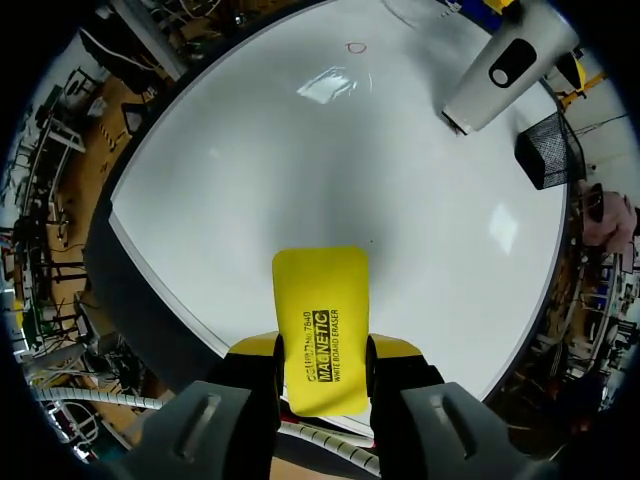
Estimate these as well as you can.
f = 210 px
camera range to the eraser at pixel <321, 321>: 9.2 centimeters
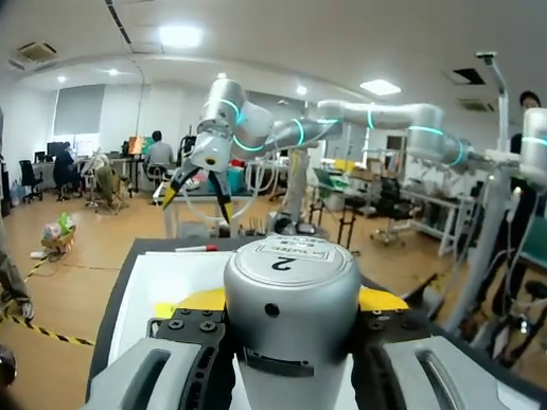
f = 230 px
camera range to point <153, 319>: 25.0 centimeters
